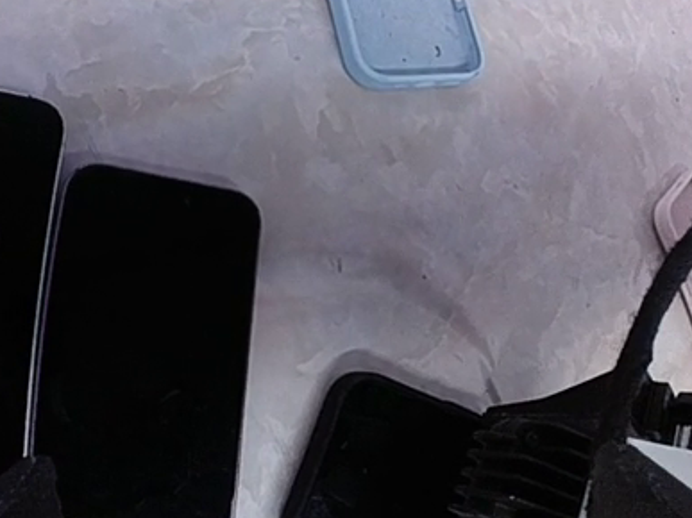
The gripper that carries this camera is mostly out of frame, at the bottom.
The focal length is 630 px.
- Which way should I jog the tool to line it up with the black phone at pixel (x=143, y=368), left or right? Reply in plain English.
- Horizontally, the black phone at pixel (x=143, y=368) is offset from the gripper to the left.
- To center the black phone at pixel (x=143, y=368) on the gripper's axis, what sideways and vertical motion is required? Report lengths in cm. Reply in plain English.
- To line the gripper up with the black phone at pixel (x=143, y=368) in its own frame, it should move 5.8 cm left and 5.4 cm down.
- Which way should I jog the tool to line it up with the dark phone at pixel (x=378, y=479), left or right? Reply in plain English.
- Horizontally, the dark phone at pixel (x=378, y=479) is offset from the gripper to the right.
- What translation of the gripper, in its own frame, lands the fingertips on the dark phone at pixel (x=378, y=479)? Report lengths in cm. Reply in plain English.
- In the end effector's own frame, reaching the dark phone at pixel (x=378, y=479) takes a move of 2.2 cm right, 11.1 cm down and 8.6 cm forward.
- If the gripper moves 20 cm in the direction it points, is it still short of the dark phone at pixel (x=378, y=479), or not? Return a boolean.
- False
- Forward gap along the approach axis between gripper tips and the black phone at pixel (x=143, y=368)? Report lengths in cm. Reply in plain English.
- The gripper's remaining advance to be level with the black phone at pixel (x=143, y=368) is 8.7 cm.
